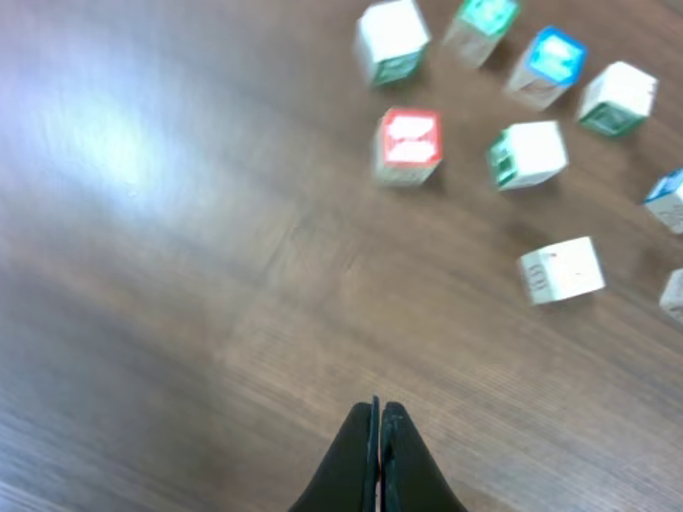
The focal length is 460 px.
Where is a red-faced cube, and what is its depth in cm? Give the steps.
Pixel: (407, 137)
Edge pixels: (407, 108), (407, 185)
Span in pixels = 185 − 108 = 77 px
True span ≈ 4.5 cm
Depth = focal length × true span ÷ span in pixels = 460 × 4.5 ÷ 77 = 26.9 cm
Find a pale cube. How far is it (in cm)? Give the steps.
Pixel: (559, 269)
Edge pixels: (524, 282), (598, 261)
Span in pixels = √((598 − 524)² + (282 − 261)²) = 77 px
True span ≈ 4.3 cm
Depth = focal length × true span ÷ span in pixels = 460 × 4.3 ÷ 77 = 25.7 cm
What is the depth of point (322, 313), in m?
0.25
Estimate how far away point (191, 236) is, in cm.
24.8
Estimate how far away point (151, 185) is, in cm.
24.9
